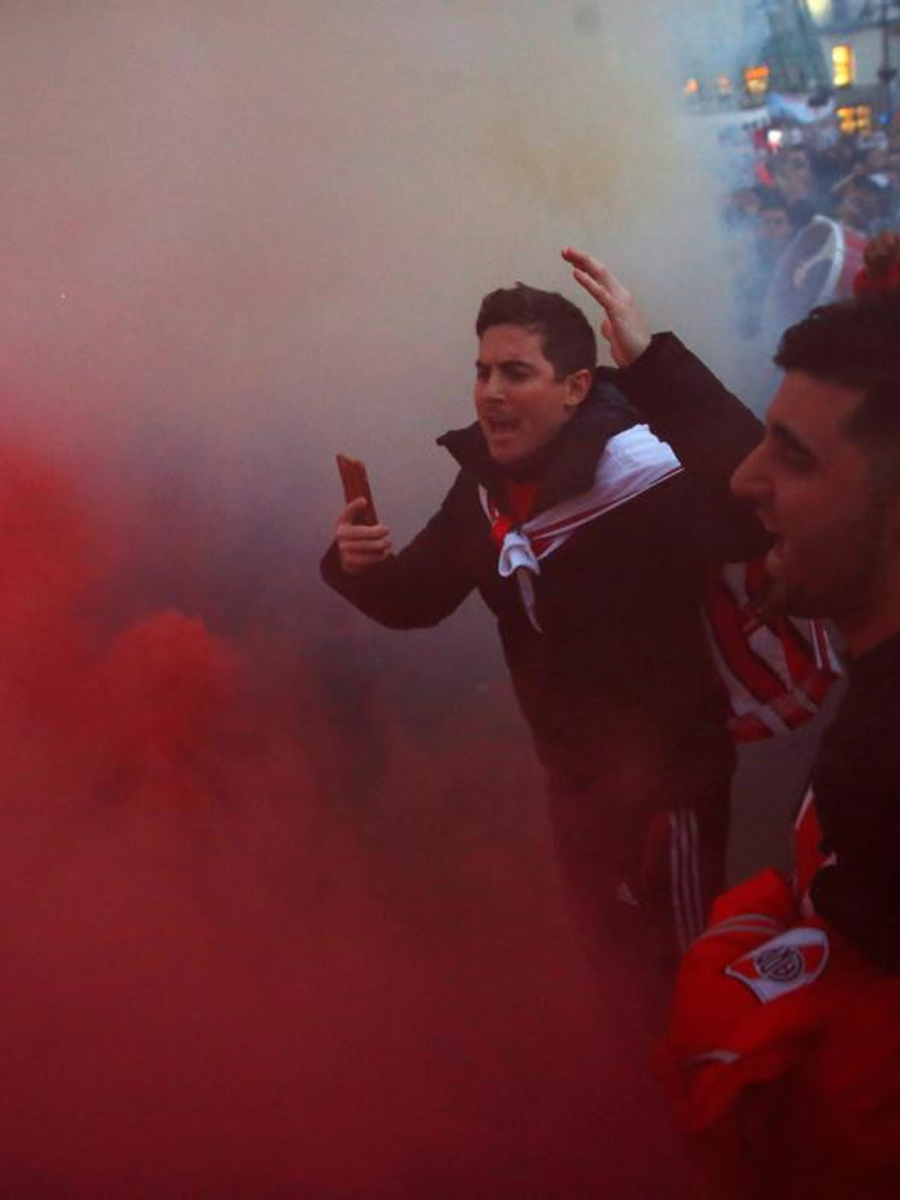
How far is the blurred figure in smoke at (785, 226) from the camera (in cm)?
586.7
